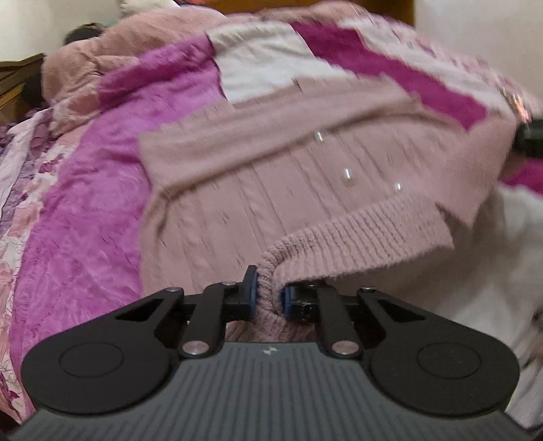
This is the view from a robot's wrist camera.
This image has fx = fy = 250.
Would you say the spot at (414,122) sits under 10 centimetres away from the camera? Nope
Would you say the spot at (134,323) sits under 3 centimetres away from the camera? Nope
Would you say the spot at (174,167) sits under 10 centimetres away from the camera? Nope
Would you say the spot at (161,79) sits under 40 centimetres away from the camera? Nope
